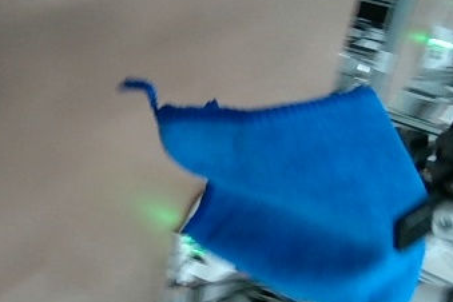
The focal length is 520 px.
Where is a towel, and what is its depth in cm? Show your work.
Pixel: (294, 195)
Edges: (270, 287), (277, 106)
Apparent size = sqrt((277 - 270)^2 + (287 - 106)^2) = 181 px
True size ≈ 10.6 cm
Depth = focal length * true size / apparent size = 520 * 10.6 / 181 = 30.5 cm
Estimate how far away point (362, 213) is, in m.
0.281
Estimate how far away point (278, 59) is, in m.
1.181
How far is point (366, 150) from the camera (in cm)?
28.8
